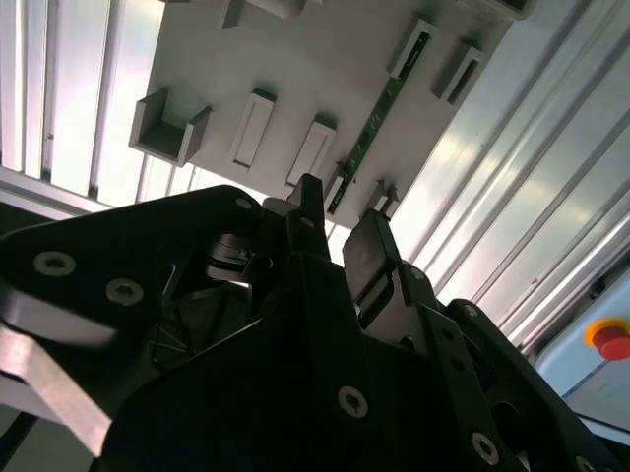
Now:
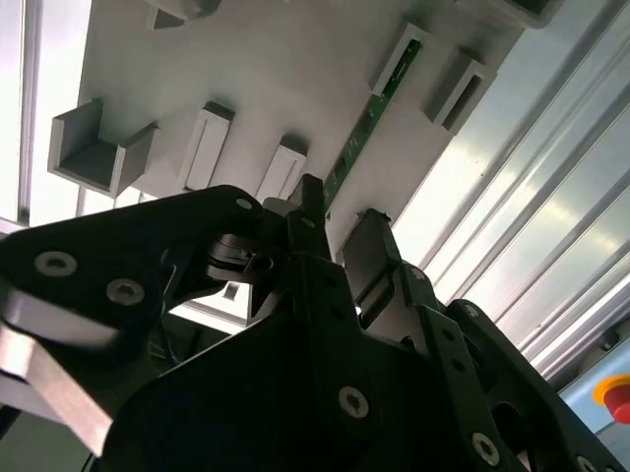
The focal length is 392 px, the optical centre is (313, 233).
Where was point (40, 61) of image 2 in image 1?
[118, 58]
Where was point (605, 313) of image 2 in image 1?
[593, 266]
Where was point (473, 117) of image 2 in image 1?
[473, 95]
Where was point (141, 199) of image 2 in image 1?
[193, 173]
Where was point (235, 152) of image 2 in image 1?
[276, 130]
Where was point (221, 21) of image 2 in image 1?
[268, 21]
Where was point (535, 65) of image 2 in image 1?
[522, 50]
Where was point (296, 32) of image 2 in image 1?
[328, 29]
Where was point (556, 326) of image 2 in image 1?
[551, 280]
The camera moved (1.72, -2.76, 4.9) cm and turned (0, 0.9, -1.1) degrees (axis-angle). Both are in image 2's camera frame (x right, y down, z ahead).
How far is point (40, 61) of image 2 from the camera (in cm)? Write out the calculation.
In image 1: (118, 58)
Lens distortion: small
With the camera's turn undone = (118, 58) rotated by (0, -0.9, 1.1) degrees = (114, 53)
Disparity in x = 114 - 40 = 74 px
Pixels from centre = 114 - 313 = -199 px
Depth = (focal length · move right - pixels from centre · move ahead) / disparity = (392 · 1.72 - (-199) · 4.9) / 74 = (674.24 - (-975.1)) / 74 = 1649.34 / 74 = 22.3 cm
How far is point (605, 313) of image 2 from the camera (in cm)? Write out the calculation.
In image 1: (593, 266)
Lens distortion: small
With the camera's turn undone = (593, 266) rotated by (0, -0.9, 1.1) degrees = (583, 271)
Disparity in y = 271 - 313 = -42 px
Pixels from centre = 271 - 233 = 38 px
Depth = (focal length · move down - pixels from centre · move ahead) / disparity = (392 · (-2.76) - 38 · 4.9) / (-42) = (-1081.92 - 186.2) / (-42) = -1268.12 / (-42) = 30.2 cm
